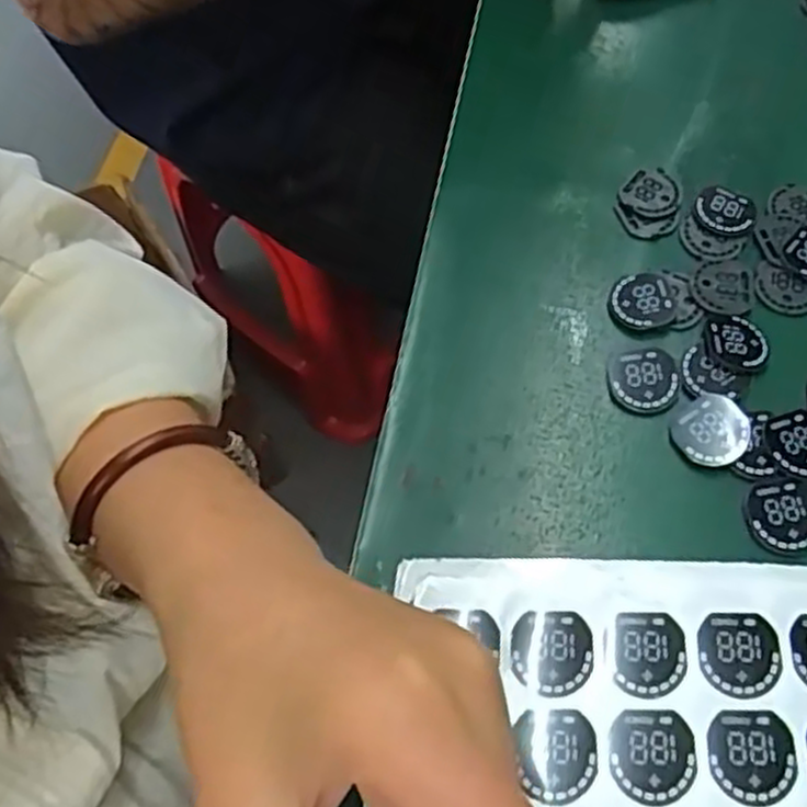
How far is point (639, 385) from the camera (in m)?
0.358
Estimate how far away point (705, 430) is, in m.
0.344
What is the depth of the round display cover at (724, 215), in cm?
41.1
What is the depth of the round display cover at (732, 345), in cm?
36.9
